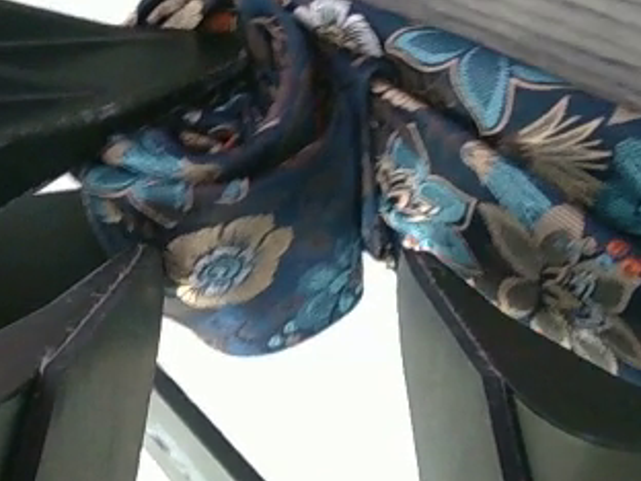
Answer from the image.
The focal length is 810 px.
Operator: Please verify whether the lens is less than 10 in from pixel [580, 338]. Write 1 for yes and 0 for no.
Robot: 1
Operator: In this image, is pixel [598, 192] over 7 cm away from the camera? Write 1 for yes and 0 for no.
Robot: 1
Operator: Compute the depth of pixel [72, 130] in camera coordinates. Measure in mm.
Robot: 141 mm
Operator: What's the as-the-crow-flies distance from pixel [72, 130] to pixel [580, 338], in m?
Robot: 0.093 m
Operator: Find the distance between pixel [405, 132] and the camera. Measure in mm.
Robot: 147 mm
